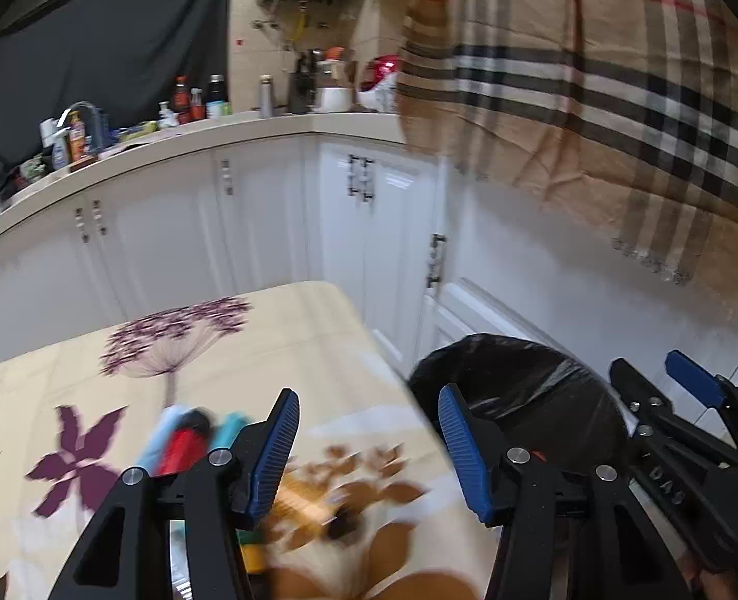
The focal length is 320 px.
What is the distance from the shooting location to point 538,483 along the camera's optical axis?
0.197ft

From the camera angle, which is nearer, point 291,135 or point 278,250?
point 291,135

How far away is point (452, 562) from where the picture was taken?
11.9 centimetres

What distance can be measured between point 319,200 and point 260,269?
1.086ft

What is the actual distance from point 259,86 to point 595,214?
141.3cm

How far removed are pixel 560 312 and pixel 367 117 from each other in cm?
58.2

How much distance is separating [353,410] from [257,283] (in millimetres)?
1022

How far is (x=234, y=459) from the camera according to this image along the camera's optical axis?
0.234ft

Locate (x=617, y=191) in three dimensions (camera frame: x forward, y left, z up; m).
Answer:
(0.246, -0.267, 0.121)

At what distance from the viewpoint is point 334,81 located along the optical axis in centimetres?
100.6

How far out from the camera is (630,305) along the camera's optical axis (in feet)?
1.000

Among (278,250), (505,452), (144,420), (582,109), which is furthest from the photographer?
(278,250)

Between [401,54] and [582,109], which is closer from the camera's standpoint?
[582,109]

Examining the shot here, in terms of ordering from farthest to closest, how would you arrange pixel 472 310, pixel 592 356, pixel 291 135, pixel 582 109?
pixel 291 135 > pixel 472 310 > pixel 592 356 > pixel 582 109

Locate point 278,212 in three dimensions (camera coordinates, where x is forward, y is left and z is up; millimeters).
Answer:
(1032, 312, 305)

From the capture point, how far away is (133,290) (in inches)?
33.74

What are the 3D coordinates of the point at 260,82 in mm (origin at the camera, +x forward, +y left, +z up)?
(1105, 478, 978)

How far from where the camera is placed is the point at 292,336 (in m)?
0.270

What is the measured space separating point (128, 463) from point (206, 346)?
129 mm

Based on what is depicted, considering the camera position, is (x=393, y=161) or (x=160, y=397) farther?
(x=393, y=161)

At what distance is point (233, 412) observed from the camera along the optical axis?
18.5cm

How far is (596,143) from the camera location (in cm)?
24.7

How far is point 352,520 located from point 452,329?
0.548 meters
